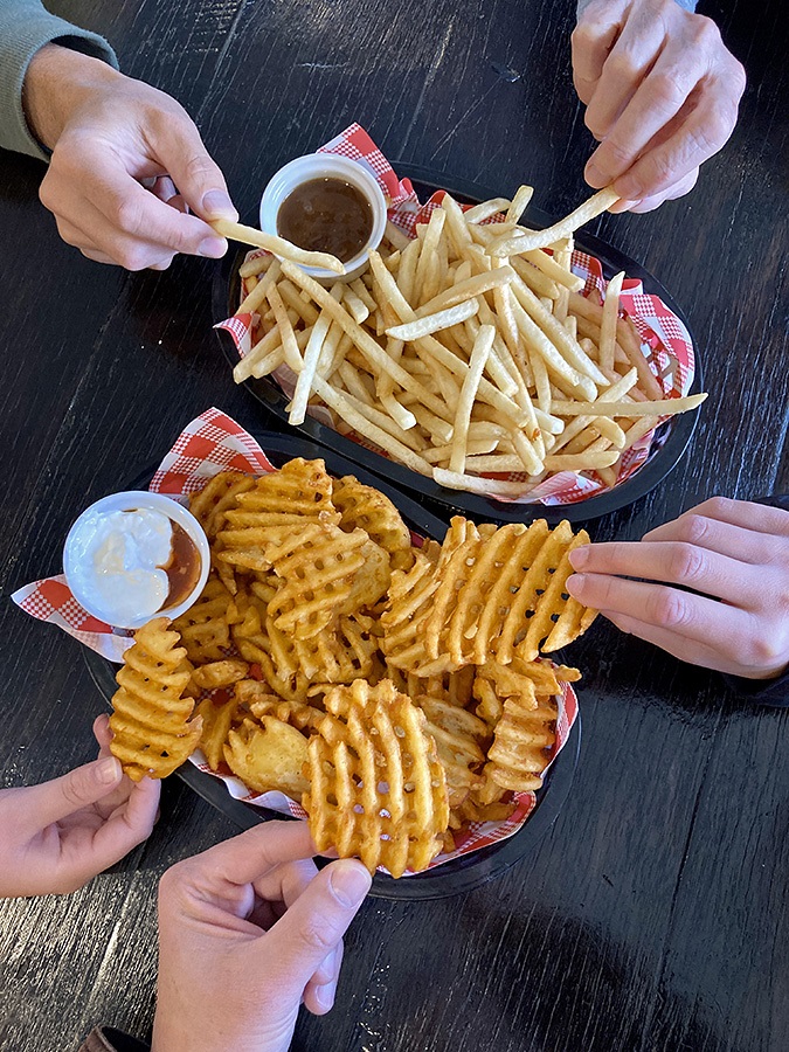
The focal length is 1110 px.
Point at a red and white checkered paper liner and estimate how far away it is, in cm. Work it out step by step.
Pixel: (185, 479)
Edges: (152, 489), (507, 835)
Span in pixels = √((507 − 152)² + (835 − 489)²) = 496 px
Physical span ≈ 21.2 cm
Depth = focal length × physical span / span in pixels = 1110 × 21.2 / 496 = 47.4 cm
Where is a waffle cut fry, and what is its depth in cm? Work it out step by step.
Pixel: (486, 599)
Edges: (383, 638), (587, 542)
Span in pixels = √((587 − 383)² + (638 − 542)²) = 225 px
Physical span ≈ 8.7 cm
Depth = focal length × physical span / span in pixels = 1110 × 8.7 / 225 = 42.9 cm
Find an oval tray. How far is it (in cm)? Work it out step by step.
Pixel: (254, 815)
Edges: (152, 468), (489, 878)
Span in pixels = √((489 − 152)² + (878 − 468)²) = 531 px
Physical span ≈ 21.8 cm
Depth = focal length × physical span / span in pixels = 1110 × 21.8 / 531 = 45.6 cm
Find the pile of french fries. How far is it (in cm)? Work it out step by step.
Pixel: (465, 351)
Edges: (241, 309), (704, 396)
Span in pixels = √((704 − 241)² + (396 − 309)²) = 471 px
Physical span ≈ 21.4 cm
Depth = focal length × physical span / span in pixels = 1110 × 21.4 / 471 = 50.4 cm
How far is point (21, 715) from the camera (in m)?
0.495
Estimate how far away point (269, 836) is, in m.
0.426
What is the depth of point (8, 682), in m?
0.498
